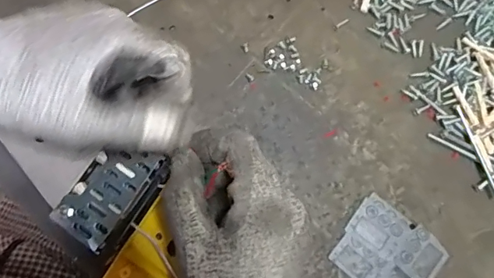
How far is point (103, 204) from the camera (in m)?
0.298
